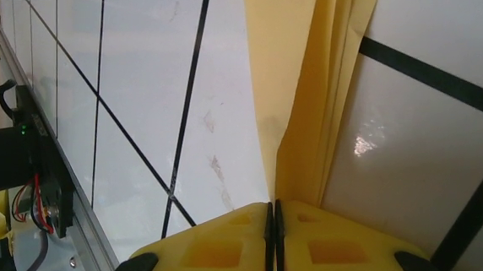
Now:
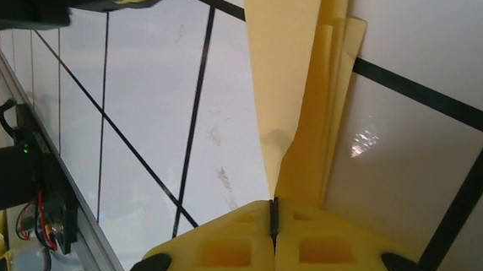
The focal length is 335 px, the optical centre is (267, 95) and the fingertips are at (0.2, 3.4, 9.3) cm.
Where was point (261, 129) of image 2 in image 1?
[258, 114]
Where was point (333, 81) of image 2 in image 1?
[336, 62]
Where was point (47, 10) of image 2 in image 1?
out of view
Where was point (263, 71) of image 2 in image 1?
[260, 51]
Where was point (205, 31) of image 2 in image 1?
[201, 9]
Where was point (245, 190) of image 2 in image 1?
[238, 180]
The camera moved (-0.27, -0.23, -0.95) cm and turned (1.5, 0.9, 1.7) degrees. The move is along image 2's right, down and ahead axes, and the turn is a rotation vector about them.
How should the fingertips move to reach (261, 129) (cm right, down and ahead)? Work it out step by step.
Same point in image 1: (258, 114)
Lens distortion: small
Without the rotation = (258, 114) rotated by (-1.5, -0.9, -1.7) degrees = (253, 123)
Parallax in x = 253 - 261 = -8 px, too small to triangulate
Depth by eye ≈ 11.3 cm
Right of the camera = (x - centre x) · depth / focal length = (261 - 267) · 11.3 / 335 = -0.2 cm
Down from the camera = (y - centre y) · depth / focal length = (129 - 95) · 11.3 / 335 = 1.1 cm
From the fingertips = (right, down, depth) - fingertips = (-0.2, 1.1, 11.3) - (0.2, 3.4, 9.3) = (-0.4, -2.3, 2.0) cm
Between the fingers? no
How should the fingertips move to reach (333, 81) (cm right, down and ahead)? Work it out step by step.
Same point in image 1: (336, 62)
Lens distortion: small
Without the rotation = (336, 62) rotated by (-1.5, -0.9, -1.7) degrees = (330, 69)
Parallax in y = 69 - 81 = -12 px
Pixels from centre = 69 - 95 = -26 px
Depth = (focal length · move down - pixels from centre · move ahead) / parallax = (335 · (-0.23) - (-26) · (-0.95)) / (-12) = (-77.05 - 24.7) / (-12) = -101.75 / (-12) = 8.5 cm
Right of the camera = (x - centre x) · depth / focal length = (333 - 267) · 8.5 / 335 = 1.7 cm
Down from the camera = (y - centre y) · depth / focal length = (81 - 95) · 8.5 / 335 = -0.4 cm
From the fingertips = (right, down, depth) - fingertips = (1.7, -0.4, 8.5) - (0.2, 3.4, 9.3) = (1.5, -3.8, -0.8) cm
Between the fingers? no
